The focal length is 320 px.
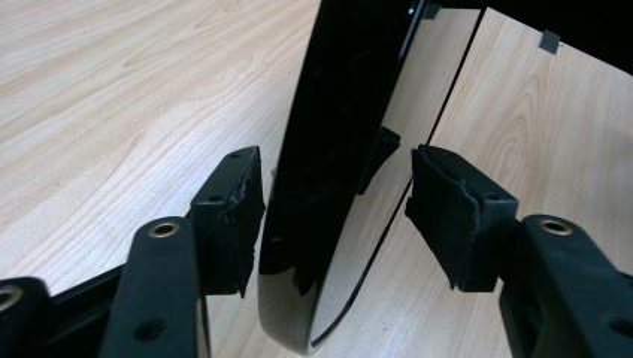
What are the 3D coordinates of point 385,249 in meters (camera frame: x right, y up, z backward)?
(0.046, -0.046, -0.209)

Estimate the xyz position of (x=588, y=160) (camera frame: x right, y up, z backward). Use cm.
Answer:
(24.9, 1.6, -29.1)

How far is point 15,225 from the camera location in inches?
7.00

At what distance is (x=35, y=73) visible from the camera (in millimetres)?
235

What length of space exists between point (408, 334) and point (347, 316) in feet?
0.120

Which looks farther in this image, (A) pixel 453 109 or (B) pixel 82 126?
(A) pixel 453 109

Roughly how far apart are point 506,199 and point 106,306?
0.291 ft

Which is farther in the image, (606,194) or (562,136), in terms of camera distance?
(562,136)

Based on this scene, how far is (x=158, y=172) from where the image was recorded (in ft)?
0.691

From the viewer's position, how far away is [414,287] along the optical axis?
19.9 cm

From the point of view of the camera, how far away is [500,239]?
0.075m

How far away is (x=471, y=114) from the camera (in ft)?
0.971

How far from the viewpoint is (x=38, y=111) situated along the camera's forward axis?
219 millimetres

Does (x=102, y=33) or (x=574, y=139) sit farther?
(x=574, y=139)

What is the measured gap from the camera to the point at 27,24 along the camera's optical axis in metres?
0.259

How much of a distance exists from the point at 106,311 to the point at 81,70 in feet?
0.824

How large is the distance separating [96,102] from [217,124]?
87 mm
